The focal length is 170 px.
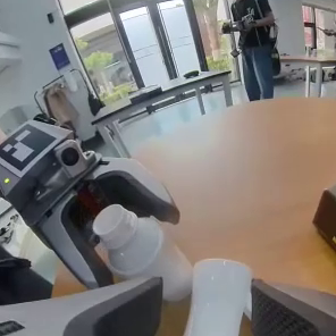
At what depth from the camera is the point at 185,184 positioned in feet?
1.288

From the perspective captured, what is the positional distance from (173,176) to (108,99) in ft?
17.205

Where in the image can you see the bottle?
(138, 243)

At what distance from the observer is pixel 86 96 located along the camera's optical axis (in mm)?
4380

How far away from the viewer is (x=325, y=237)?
160 mm

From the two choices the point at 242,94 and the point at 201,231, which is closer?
the point at 201,231

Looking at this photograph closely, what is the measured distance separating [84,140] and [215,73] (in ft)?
13.625

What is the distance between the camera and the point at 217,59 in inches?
201.17

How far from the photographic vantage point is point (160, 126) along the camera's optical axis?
4224 mm

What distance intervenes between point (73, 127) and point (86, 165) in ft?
16.099

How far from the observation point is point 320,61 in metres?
1.525

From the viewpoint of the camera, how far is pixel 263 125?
50.2 centimetres

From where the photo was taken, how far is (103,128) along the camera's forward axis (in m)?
1.833

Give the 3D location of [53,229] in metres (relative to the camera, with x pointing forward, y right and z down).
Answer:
(0.155, -0.116, 0.057)

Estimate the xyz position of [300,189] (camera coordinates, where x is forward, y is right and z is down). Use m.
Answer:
(0.254, 0.242, 0.033)

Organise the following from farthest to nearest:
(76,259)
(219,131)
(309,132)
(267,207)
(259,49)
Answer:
(259,49) → (219,131) → (309,132) → (267,207) → (76,259)

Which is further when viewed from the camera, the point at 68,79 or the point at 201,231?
the point at 68,79

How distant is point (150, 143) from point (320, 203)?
60.0 cm
